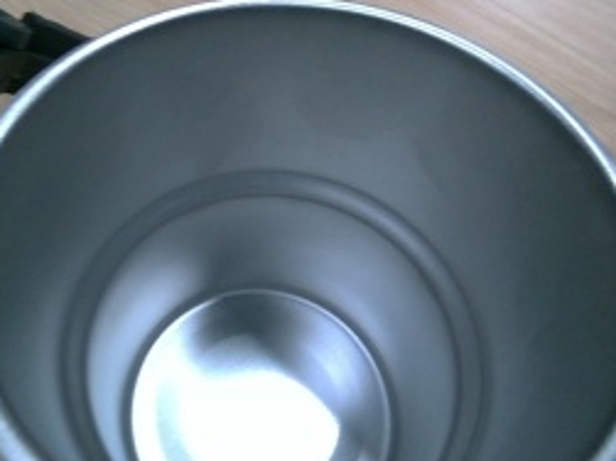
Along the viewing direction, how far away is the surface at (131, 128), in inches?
3.1 in
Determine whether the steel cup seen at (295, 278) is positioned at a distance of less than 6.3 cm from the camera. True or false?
false
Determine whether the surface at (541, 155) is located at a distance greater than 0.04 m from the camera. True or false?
true
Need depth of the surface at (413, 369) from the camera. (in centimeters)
10.3 cm
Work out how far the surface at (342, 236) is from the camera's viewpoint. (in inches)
4.1 in
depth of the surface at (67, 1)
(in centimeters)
21.6 cm
